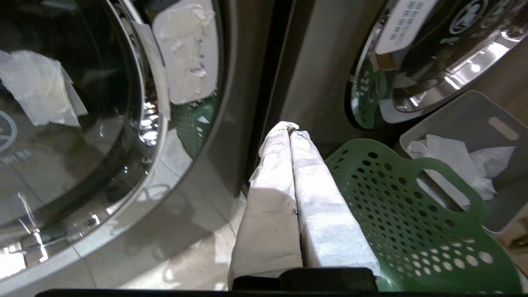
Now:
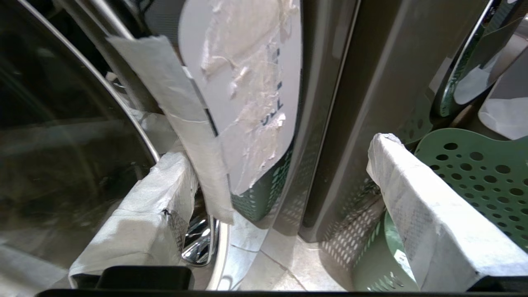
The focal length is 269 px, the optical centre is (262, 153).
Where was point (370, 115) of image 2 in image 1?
[291, 103]
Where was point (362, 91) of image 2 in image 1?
[283, 84]
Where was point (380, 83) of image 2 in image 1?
[295, 82]
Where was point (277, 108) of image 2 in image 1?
[201, 67]
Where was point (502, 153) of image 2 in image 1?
[403, 168]
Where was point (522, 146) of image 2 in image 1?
[415, 165]
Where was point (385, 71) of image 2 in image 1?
[297, 74]
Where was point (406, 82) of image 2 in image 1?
[314, 87]
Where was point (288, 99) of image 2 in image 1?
[209, 65]
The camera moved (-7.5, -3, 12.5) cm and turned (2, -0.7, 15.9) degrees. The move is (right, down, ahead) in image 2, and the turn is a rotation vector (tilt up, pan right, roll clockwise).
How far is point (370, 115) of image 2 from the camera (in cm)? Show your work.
In image 1: (291, 103)
Lens distortion: small
Corrected for the turn = (291, 103) rotated by (-2, 0.7, -15.9) degrees = (281, 106)
Parallax in x = 281 - 370 = -89 px
Pixels from centre = 281 - 262 = 19 px
Depth = (focal length * move right - pixels from centre * move ahead) / parallax = (269 * (-7.5) - 19 * 12.5) / (-89) = (-2017.5 - 237.5) / (-89) = -2255 / (-89) = 25.3 cm
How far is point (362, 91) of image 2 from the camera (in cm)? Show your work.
In image 1: (283, 84)
Lens distortion: small
Corrected for the turn = (283, 84) rotated by (-2, 0.7, -15.9) degrees = (268, 90)
Parallax in x = 268 - 362 = -94 px
Pixels from centre = 268 - 262 = 6 px
Depth = (focal length * move right - pixels from centre * move ahead) / parallax = (269 * (-7.5) - 6 * 12.5) / (-94) = (-2017.5 - 75) / (-94) = -2092.5 / (-94) = 22.3 cm
